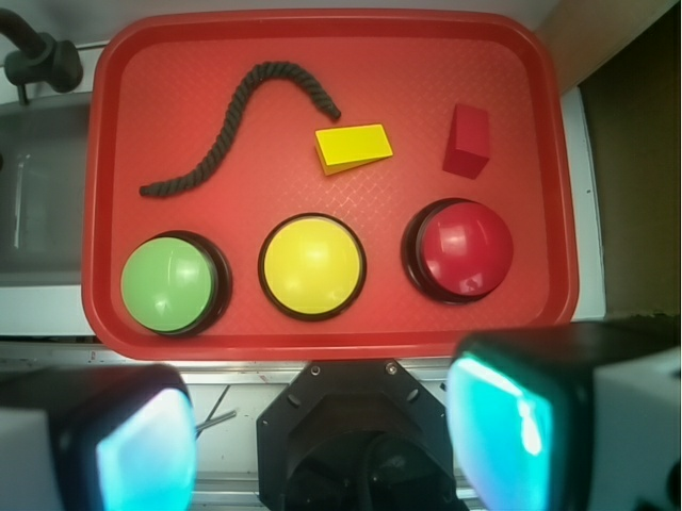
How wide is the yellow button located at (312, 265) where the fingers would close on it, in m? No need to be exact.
0.08
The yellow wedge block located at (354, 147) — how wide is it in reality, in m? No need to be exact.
0.03
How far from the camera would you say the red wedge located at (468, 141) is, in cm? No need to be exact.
28
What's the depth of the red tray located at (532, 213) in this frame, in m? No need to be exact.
0.30
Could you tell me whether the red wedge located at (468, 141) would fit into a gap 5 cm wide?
yes
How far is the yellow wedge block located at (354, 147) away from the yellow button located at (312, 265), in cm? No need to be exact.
11
